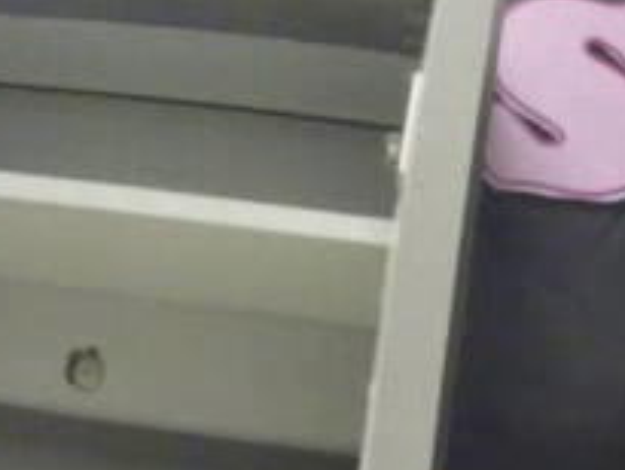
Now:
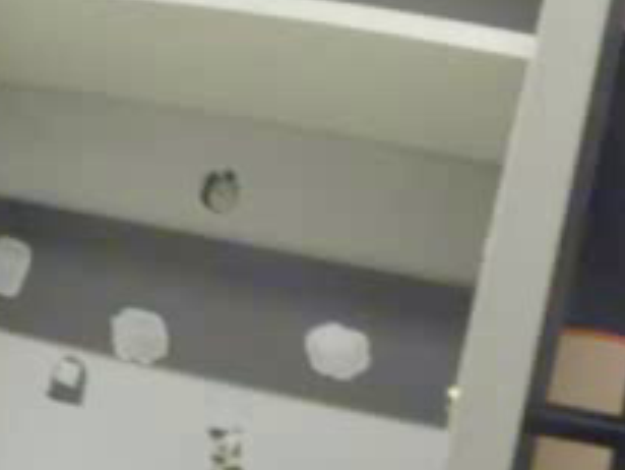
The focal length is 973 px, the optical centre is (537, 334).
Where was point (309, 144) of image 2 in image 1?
[170, 313]
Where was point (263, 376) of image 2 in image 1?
out of view
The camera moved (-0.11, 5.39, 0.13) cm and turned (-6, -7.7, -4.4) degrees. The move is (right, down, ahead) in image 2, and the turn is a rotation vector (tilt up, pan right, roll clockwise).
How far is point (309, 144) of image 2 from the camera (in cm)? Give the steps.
Same point in image 1: (170, 313)
Lens distortion: too large to triangulate
Depth by eye: about 70.4 cm
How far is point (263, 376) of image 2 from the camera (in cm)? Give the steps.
Same point in image 1: out of view, so can't triangulate
Depth by eye: about 69.9 cm
